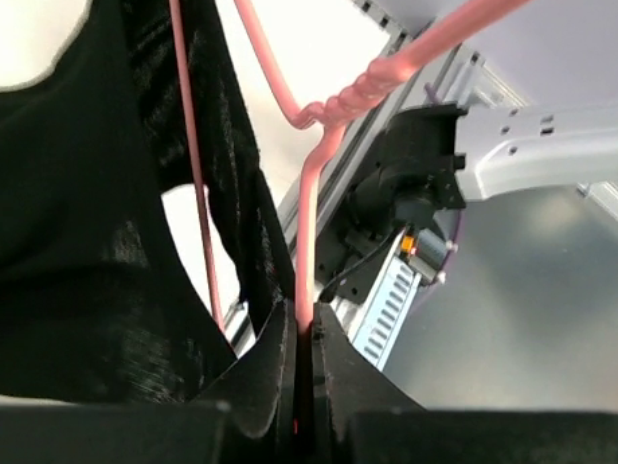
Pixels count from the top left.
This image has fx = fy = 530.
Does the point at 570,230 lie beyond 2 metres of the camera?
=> no
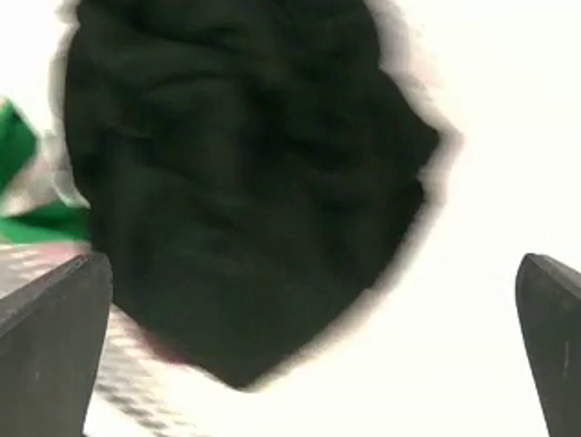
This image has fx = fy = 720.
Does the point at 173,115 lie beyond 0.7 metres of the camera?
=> no
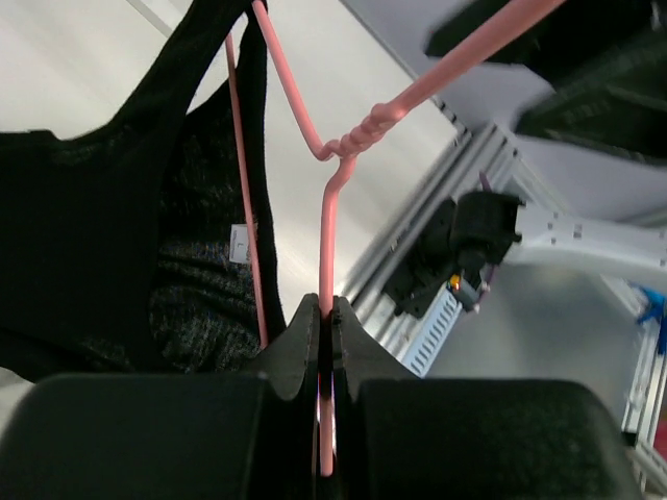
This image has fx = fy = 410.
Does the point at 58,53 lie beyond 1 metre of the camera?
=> no
